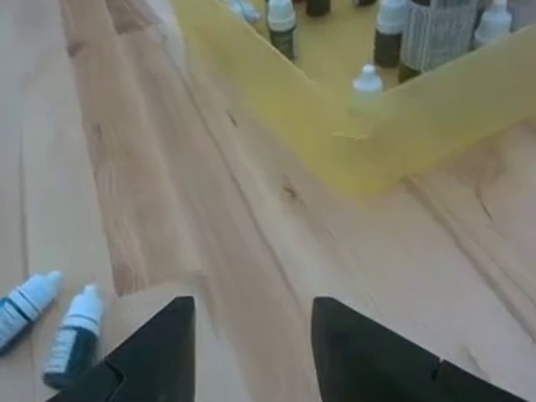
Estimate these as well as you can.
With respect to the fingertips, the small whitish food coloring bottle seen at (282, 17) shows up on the right side of the frame.
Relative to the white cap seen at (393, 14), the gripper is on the left.
